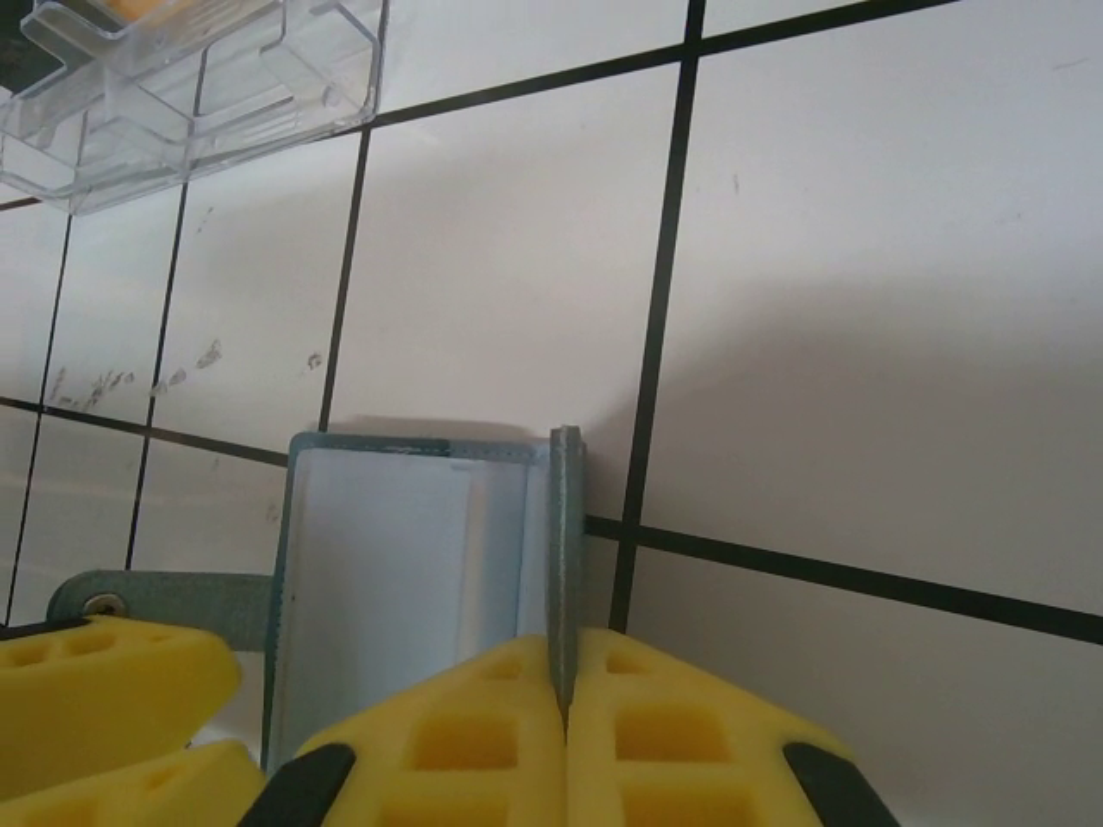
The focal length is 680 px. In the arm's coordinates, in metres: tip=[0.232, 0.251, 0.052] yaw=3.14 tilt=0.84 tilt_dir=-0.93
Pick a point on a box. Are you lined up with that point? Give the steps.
Box: pixel (192, 71)
Going straight down, the gripper lands at: (691, 634)
Error right in the picture ~ -0.179 m
Error up in the picture ~ 0.193 m
Picture right, in the arm's axes = (cos(yaw), sin(yaw)) = (cos(3.14), sin(3.14)) = (-1.000, 0.002)
Picture up, in the arm's axes = (-sin(yaw), cos(yaw)) = (-0.002, -1.000)
Move = error right * picture right + error up * picture up = -0.179 * (-1.000, 0.002) + 0.193 * (-0.002, -1.000) = (0.179, -0.193) m
New position = tip + move = (0.232, 0.251) + (0.179, -0.193) = (0.411, 0.058) m
Distance to move = sqrt(0.179**2 + (-0.193)**2) = 0.263 m
Lined up (within 0.02 m)? 0.263 >= 0.02, so no
